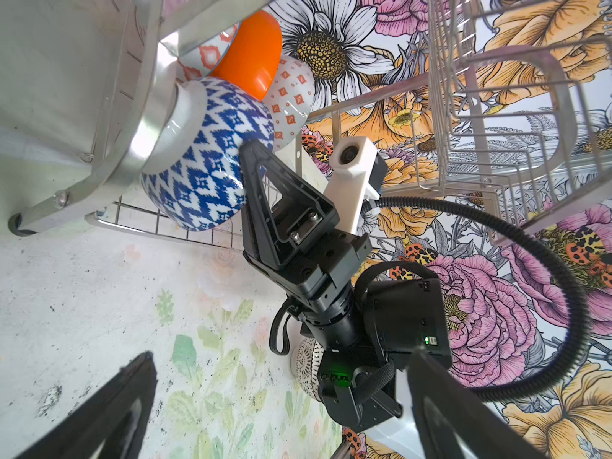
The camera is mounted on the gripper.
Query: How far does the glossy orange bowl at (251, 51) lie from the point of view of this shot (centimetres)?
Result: Roughly 22.8 centimetres.
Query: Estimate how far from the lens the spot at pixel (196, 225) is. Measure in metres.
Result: Roughly 0.181 metres.
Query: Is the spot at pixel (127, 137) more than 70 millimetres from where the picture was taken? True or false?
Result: True.
